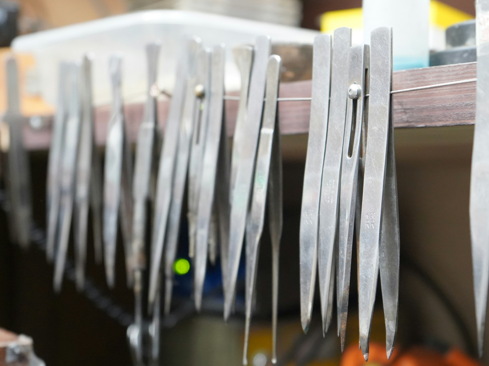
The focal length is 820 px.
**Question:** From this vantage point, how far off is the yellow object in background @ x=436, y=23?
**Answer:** 51.1 cm

